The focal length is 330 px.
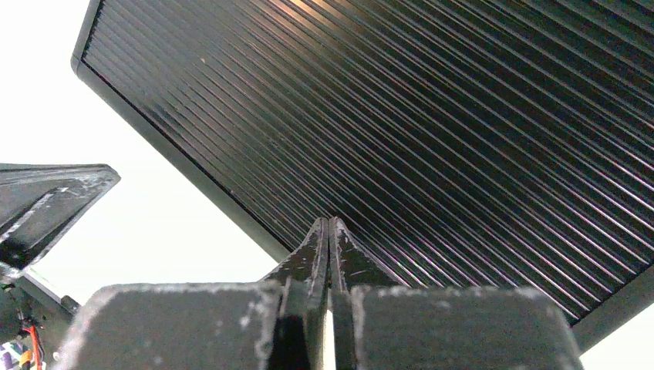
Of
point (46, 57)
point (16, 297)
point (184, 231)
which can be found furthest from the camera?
point (16, 297)

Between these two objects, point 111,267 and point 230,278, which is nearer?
point 230,278

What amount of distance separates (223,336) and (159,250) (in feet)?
0.948

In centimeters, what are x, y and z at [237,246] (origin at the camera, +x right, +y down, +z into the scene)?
(-7.0, 4.6, 25.2)

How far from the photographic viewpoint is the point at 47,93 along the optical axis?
0.305 metres

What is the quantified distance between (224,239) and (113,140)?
0.440 feet

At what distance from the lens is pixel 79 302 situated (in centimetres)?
33.4

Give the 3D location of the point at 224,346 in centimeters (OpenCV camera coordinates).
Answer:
(-1.0, 1.5, 3.0)

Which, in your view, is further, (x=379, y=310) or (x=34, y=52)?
(x=34, y=52)

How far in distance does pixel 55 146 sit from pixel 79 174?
5.58 inches

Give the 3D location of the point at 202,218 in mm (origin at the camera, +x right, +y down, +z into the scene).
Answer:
(-100, 26, 260)

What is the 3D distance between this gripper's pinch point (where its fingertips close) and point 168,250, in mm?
190

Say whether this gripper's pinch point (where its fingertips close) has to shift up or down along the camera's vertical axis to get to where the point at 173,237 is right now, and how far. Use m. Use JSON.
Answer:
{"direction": "down", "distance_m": 0.026}

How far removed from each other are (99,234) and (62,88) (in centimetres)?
13.7

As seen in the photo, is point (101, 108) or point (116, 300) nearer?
point (116, 300)

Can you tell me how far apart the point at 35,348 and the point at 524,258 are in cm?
48.7

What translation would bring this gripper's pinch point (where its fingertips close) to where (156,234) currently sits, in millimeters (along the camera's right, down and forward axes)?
(-146, 24, 131)

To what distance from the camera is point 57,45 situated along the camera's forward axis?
0.953ft

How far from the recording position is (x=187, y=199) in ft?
0.862

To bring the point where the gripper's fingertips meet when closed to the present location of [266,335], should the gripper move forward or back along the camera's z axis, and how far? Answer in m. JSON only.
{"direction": "back", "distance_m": 0.117}

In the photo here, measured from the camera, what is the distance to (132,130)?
0.273 metres

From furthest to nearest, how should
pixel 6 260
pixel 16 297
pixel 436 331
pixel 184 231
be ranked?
pixel 16 297 → pixel 184 231 → pixel 6 260 → pixel 436 331

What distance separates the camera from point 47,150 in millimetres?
317

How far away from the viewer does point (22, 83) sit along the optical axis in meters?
0.315

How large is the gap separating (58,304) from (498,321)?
17.56 inches

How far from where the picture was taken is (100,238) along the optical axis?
30.7cm

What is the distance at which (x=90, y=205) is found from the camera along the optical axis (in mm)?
224
